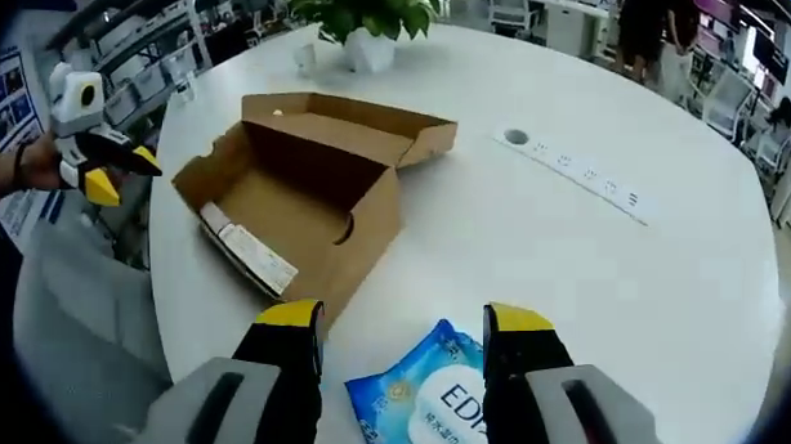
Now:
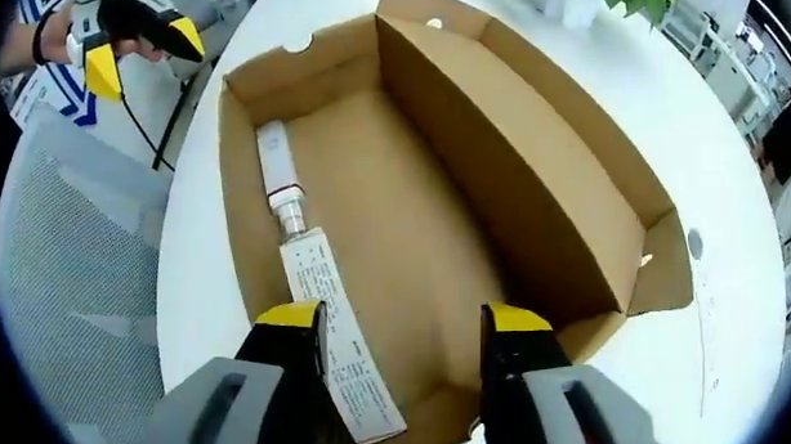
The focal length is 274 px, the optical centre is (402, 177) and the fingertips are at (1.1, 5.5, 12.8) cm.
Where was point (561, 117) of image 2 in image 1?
[365, 126]
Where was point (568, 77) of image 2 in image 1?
[367, 103]
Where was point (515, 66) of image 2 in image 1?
[334, 115]
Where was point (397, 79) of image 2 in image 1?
[266, 152]
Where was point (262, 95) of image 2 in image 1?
[196, 189]
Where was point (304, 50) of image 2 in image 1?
[212, 154]
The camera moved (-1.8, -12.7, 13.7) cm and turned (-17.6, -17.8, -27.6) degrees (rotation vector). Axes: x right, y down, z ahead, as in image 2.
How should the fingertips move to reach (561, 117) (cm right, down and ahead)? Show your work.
In image 1: (365, 126)
Lens distortion: too large to triangulate
Depth ≈ 23.9 cm
Right of the camera ≈ 16.0 cm
Down from the camera ≈ -6.1 cm
Offset = (right, down, depth) − fingertips = (16.0, -6.1, 23.9) − (1.1, 5.5, 12.8) = (14.9, -11.6, 11.1) cm
If I closed now, would that point be between the fingertips? no
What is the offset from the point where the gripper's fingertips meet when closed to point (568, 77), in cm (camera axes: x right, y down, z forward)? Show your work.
In image 1: (367, 103)
Lens distortion: too large to triangulate
Depth ≈ 22.5 cm
Right of the camera ≈ 16.7 cm
Down from the camera ≈ -10.1 cm
Offset = (right, down, depth) − fingertips = (16.7, -10.1, 22.5) − (1.1, 5.5, 12.8) = (15.6, -15.6, 9.7) cm
If I closed now, would that point be between the fingertips? no
